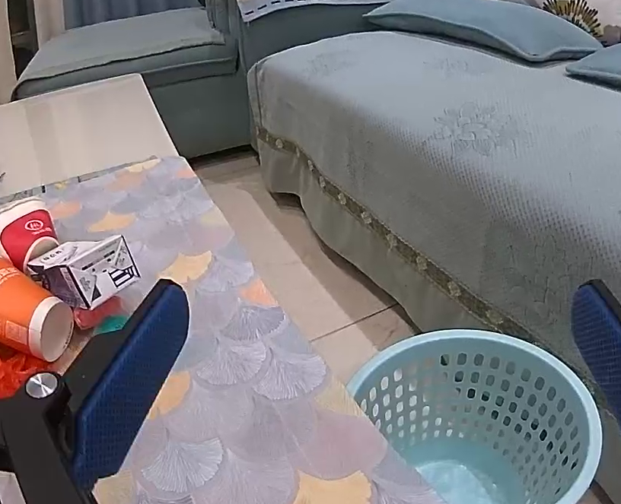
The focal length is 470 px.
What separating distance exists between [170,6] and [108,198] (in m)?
1.979

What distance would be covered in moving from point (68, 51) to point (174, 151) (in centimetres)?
103.5

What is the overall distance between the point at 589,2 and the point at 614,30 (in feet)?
0.292

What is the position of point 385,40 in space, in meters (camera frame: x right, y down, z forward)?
(0.177, -0.516, 1.057)

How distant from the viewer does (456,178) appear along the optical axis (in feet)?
1.953

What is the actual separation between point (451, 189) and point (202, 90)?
1.016 meters

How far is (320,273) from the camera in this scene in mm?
1069

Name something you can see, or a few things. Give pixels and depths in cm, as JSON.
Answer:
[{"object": "blue sofa", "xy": [578, 182], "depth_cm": 48.1}, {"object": "light-blue perforated wastebasket", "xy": [482, 433], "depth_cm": 58.9}]

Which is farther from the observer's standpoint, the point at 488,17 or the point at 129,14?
the point at 129,14

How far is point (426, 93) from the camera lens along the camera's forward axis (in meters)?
0.751

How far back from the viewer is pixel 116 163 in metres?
0.667

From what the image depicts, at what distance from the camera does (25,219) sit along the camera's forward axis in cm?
42.6

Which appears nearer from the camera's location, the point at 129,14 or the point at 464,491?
the point at 464,491

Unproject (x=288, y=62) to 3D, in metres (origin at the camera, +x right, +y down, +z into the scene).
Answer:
(-0.060, -0.443, 1.049)

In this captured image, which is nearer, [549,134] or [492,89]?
[549,134]

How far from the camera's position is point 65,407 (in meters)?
0.077

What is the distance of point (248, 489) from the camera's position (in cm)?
26.0

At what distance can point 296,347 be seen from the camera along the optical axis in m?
0.357
